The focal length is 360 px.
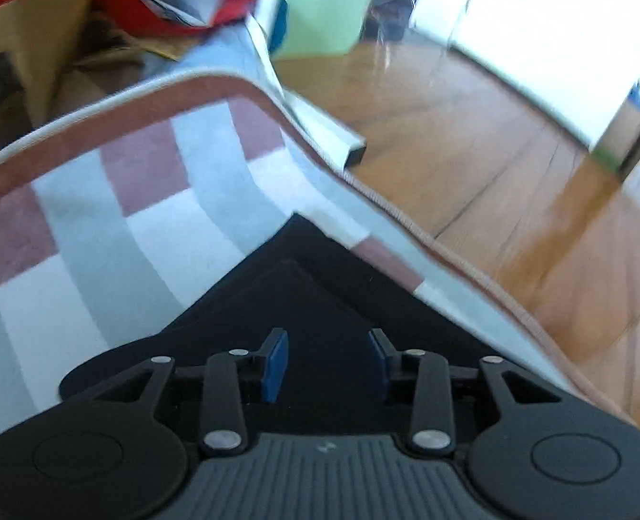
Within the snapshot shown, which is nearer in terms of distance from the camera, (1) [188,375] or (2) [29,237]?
(1) [188,375]

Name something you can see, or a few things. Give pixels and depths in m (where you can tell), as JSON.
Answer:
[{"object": "black garment", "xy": [302, 289]}, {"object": "white metal bar", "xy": [326, 136], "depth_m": 0.412}, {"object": "pale green box", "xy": [321, 7], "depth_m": 0.609}]

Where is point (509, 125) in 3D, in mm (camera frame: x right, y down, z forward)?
(530, -386, 848)

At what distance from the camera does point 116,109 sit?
25.9 cm

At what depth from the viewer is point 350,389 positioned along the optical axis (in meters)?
0.215

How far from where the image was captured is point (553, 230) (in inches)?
21.48

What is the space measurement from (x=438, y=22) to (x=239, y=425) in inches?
74.99

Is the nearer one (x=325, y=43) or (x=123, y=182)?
(x=123, y=182)

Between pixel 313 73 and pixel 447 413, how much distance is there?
0.692m

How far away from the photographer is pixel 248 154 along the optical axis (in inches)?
13.78

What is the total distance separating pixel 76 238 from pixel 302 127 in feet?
0.915

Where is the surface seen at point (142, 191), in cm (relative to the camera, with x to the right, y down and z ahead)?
(-15.9, -6.2, 28.5)

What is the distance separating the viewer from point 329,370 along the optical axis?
22.2cm

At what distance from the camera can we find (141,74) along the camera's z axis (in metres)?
0.277

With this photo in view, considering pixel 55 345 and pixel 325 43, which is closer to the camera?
pixel 55 345

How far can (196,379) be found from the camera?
9.2 centimetres

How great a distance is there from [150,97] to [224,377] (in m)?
0.296

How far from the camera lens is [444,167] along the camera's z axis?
0.537 meters
